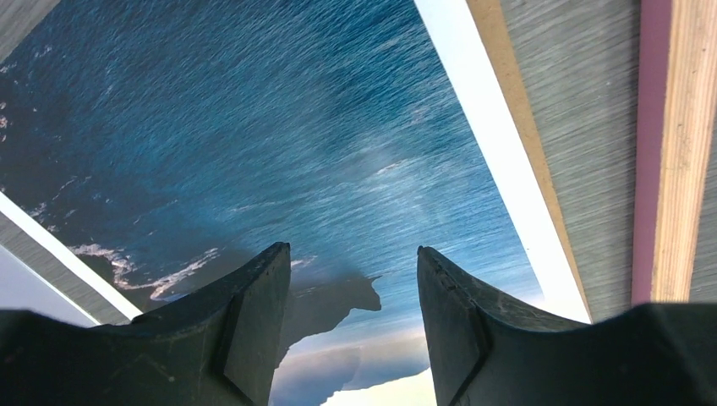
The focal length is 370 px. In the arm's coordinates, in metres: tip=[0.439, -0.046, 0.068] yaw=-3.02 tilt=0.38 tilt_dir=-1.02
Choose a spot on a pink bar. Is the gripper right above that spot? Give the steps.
Pink bar: pixel (655, 52)
Spot straight below the gripper: (368, 193)
Error right in the picture ≈ 0.105 m
Error up in the picture ≈ 0.073 m
Picture right, in the arm's axes = (cos(yaw), sin(yaw)) = (cos(-3.02), sin(-3.02)) = (-0.993, -0.121)
Picture up, in the arm's axes = (-sin(yaw), cos(yaw)) = (0.121, -0.993)
Move = error right * picture right + error up * picture up = 0.105 * (-0.993, -0.121) + 0.073 * (0.121, -0.993) = (-0.095, -0.085) m
Goal = tip + move = (0.439, -0.046) + (-0.095, -0.085) = (0.344, -0.131) m
Length of the move = sqrt((-0.095)^2 + (-0.085)^2) = 0.127 m
Lined up (within 0.02 m)? 0.127 >= 0.02, so no
